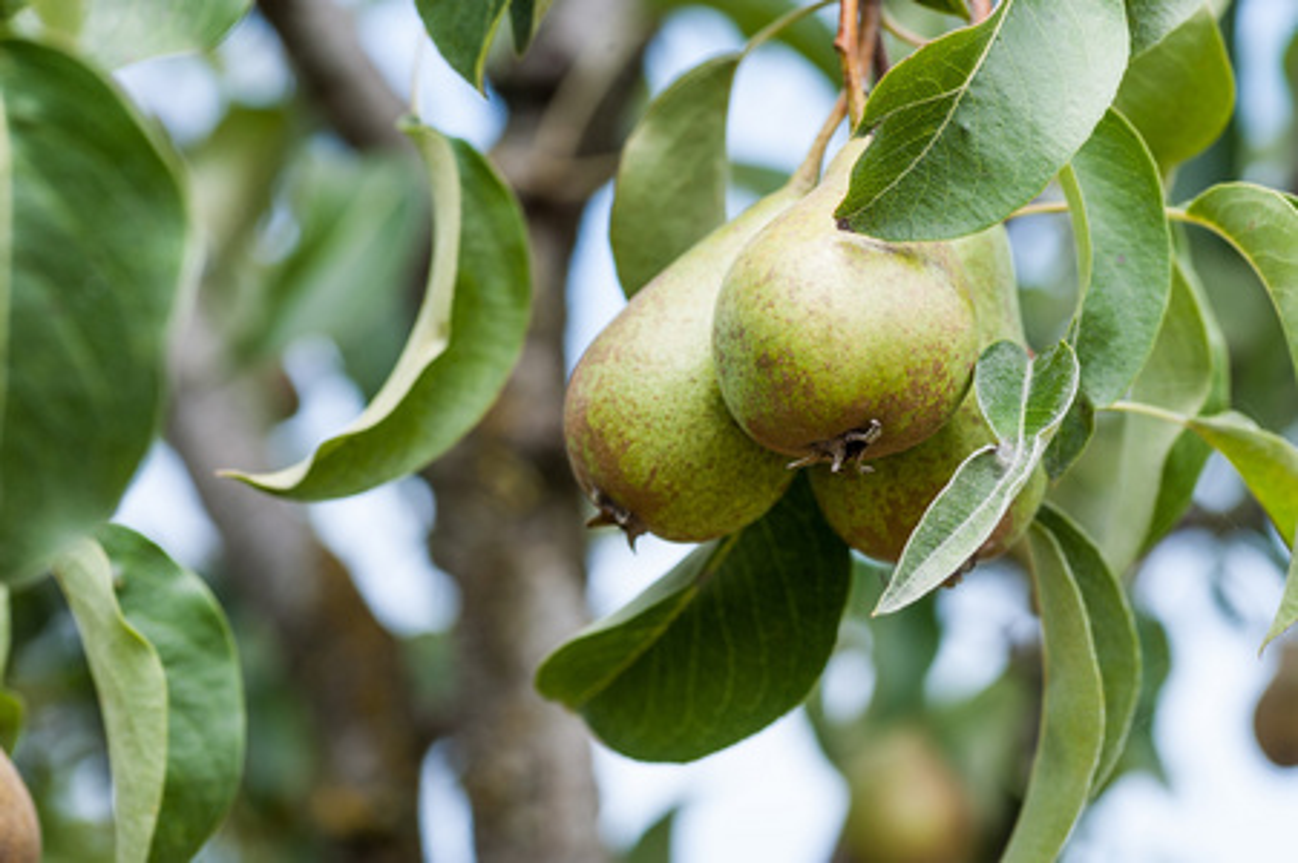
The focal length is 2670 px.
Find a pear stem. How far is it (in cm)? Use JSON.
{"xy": [821, 145], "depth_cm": 60.8}
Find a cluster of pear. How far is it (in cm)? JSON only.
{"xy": [795, 375], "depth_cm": 53.0}
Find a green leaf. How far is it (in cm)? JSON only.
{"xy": [438, 338], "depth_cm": 63.4}
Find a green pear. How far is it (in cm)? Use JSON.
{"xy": [672, 404], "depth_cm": 55.9}
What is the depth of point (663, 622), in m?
0.645
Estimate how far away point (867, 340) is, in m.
0.529
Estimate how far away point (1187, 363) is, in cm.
63.7
